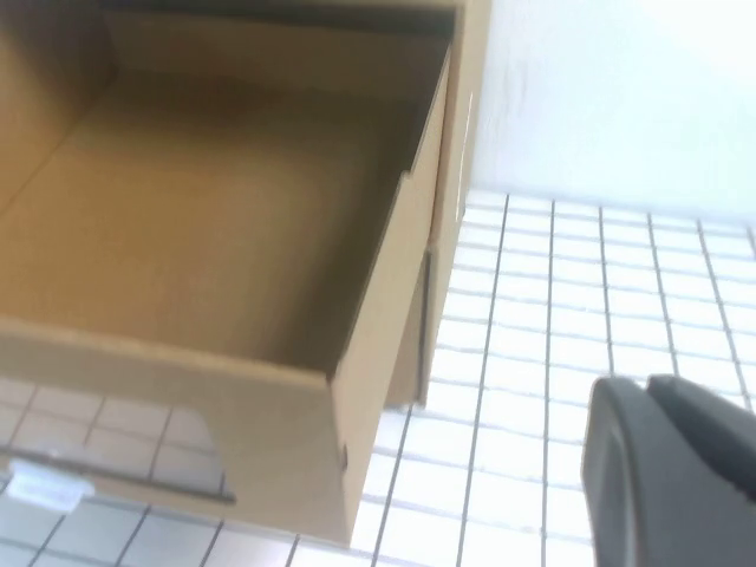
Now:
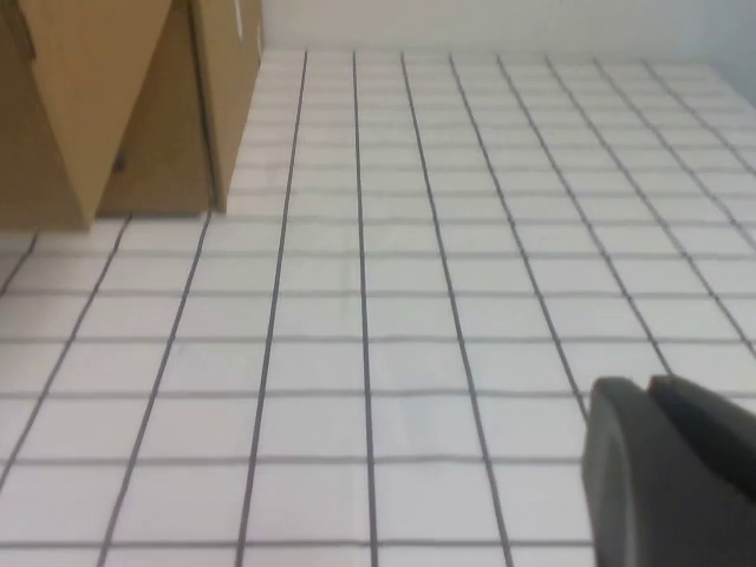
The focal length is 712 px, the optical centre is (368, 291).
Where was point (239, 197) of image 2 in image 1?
[437, 385]
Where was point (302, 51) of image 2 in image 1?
[504, 196]
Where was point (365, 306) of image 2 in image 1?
[545, 549]
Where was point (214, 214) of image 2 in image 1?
[415, 405]
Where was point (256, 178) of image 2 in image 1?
[453, 364]
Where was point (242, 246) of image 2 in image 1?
[438, 450]
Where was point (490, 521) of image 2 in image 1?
out of view
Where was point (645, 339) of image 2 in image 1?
out of view
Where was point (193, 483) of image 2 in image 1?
out of view
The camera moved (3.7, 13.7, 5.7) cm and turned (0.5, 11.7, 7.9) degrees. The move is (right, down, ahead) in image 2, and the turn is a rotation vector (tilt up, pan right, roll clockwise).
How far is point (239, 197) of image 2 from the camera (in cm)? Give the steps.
In image 1: (437, 385)
Lens distortion: small
Corrected for the turn = (437, 385) rotated by (-0.5, -11.7, -7.9) degrees = (304, 391)
Shift in y = 391 - 197 = 194 px
Pixels from centre = 391 - 291 = 100 px
Depth = (focal length * move down - pixels from centre * move ahead) / shift = (712 * 13.7 - 100 * 5.7) / 194 = (9754.4 - 570) / 194 = 9184.4 / 194 = 47.3 cm
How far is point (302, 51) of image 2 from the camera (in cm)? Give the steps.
In image 1: (504, 196)
Lens distortion: small
Corrected for the turn = (504, 196) rotated by (-0.5, -11.7, -7.9) degrees = (344, 196)
Shift in y = 196 - 51 = 145 px
Pixels from centre = 196 - 291 = -95 px
Depth = (focal length * move down - pixels from centre * move ahead) / shift = (712 * 13.7 - (-95) * 5.7) / 145 = (9754.4 - (-541.5)) / 145 = 10295.9 / 145 = 71.0 cm
